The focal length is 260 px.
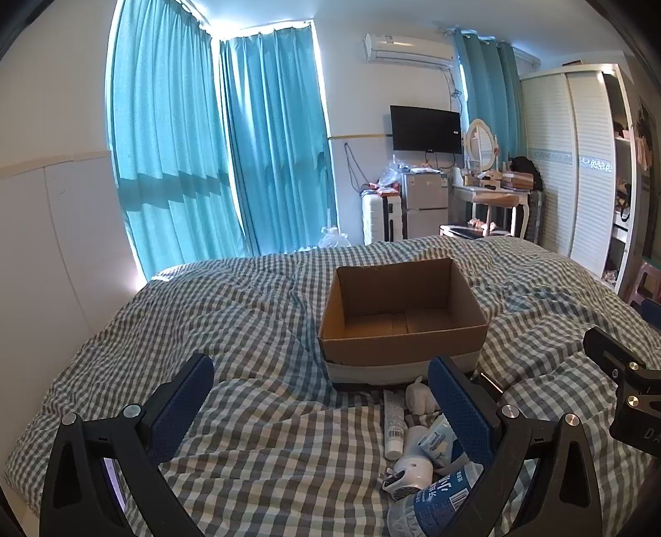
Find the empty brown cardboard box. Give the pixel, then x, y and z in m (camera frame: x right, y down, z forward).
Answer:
[400,341], at (0.084, 0.087, 0.295)

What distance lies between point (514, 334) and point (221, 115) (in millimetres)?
2501

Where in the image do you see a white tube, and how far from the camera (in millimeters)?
(393, 424), 262 millimeters

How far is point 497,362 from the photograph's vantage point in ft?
1.036

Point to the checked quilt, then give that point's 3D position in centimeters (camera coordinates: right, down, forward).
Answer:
[246,314], at (-16.1, 8.6, 47.3)

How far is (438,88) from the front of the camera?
1.964 m

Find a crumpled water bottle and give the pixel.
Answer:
(432,503)

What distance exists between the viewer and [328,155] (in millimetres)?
2286

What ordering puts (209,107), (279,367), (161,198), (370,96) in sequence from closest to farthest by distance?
1. (279,367)
2. (161,198)
3. (209,107)
4. (370,96)

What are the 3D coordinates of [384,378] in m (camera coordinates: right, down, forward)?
(0.073, 0.148, 0.324)

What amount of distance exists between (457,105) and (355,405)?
281.6 centimetres

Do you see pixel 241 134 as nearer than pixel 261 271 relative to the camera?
No

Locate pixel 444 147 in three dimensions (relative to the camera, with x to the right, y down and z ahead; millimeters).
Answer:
(1103, -1180, 2158)

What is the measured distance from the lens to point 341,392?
0.351m

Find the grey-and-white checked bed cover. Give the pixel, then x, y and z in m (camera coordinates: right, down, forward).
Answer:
(254, 435), at (-0.074, 0.163, 0.208)

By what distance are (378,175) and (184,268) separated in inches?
77.35

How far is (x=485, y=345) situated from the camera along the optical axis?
35.4 centimetres

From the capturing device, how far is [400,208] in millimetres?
2013

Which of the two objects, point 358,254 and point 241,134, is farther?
point 241,134

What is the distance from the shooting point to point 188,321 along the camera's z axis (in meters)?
0.441

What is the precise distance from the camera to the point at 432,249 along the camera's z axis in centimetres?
69.8

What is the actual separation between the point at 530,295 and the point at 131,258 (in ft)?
3.982
